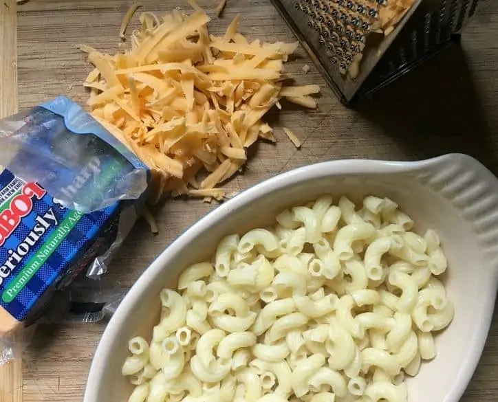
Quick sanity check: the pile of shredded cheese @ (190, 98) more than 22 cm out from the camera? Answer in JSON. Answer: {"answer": true}
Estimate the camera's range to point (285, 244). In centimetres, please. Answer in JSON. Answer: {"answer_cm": 49.7}
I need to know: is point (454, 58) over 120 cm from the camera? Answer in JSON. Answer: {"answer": false}
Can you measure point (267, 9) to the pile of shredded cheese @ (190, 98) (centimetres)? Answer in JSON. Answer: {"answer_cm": 7.6}
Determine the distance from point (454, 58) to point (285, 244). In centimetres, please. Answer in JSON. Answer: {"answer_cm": 15.1}
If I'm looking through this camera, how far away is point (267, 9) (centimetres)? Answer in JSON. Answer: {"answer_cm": 53.6}
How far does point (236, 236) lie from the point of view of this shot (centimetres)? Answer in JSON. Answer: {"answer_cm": 49.3}
